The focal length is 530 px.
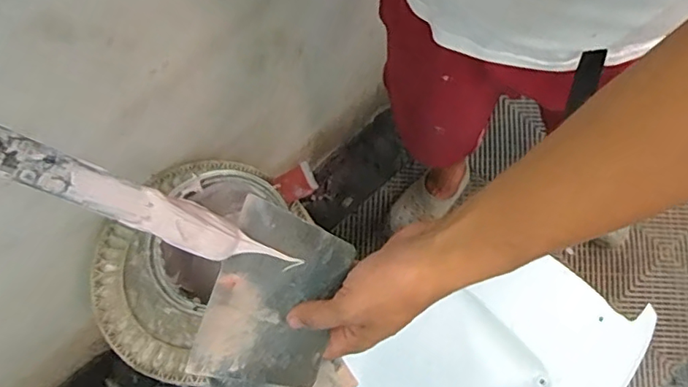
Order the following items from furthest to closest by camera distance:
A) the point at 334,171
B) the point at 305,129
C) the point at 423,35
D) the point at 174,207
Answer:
1. the point at 334,171
2. the point at 305,129
3. the point at 423,35
4. the point at 174,207

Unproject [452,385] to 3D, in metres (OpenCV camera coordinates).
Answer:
(0.170, 0.299, 0.814)

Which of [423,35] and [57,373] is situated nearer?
[423,35]

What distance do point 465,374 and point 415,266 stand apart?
0.540 metres

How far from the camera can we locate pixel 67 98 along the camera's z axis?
585 millimetres

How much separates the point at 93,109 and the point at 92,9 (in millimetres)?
155

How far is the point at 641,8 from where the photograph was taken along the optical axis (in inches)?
14.37

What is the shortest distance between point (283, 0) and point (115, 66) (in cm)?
24.1

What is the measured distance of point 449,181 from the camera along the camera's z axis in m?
1.251

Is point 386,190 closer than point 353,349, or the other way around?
point 353,349

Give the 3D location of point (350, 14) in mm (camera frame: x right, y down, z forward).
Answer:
(12, -290, 885)

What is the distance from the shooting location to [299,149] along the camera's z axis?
3.974ft

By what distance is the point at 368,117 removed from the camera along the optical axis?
4.635 feet

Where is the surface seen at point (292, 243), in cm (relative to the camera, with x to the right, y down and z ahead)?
(-4.0, 4.0, 42.7)

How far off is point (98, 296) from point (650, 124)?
0.747m

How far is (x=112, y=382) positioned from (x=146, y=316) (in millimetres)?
807

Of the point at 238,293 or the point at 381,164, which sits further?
the point at 381,164

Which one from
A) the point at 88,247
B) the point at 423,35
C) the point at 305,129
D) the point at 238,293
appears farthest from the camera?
the point at 305,129

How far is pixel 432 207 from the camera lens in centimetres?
128.2

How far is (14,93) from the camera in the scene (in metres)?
0.526

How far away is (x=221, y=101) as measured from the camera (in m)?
0.803

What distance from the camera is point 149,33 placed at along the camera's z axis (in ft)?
1.929

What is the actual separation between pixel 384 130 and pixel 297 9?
88.3 cm
